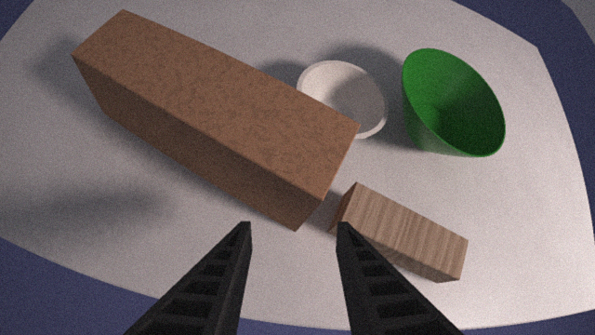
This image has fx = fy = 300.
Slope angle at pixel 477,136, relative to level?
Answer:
60 deg.
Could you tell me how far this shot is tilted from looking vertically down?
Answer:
26 deg.
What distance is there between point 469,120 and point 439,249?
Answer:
15.4 centimeters.
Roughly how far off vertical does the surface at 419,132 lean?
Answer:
29 deg.
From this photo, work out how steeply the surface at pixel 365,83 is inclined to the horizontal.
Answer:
68 deg.
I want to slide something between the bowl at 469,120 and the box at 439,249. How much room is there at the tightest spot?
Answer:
5.9 centimeters.
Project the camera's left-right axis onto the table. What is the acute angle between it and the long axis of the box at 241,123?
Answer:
28 deg.
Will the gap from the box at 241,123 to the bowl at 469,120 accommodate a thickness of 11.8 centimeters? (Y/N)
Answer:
N.
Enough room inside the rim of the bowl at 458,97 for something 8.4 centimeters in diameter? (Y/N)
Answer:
Y.
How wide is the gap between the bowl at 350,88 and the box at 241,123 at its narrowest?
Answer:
1.4 centimeters.
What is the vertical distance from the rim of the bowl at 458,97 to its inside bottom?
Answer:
5.5 centimeters.
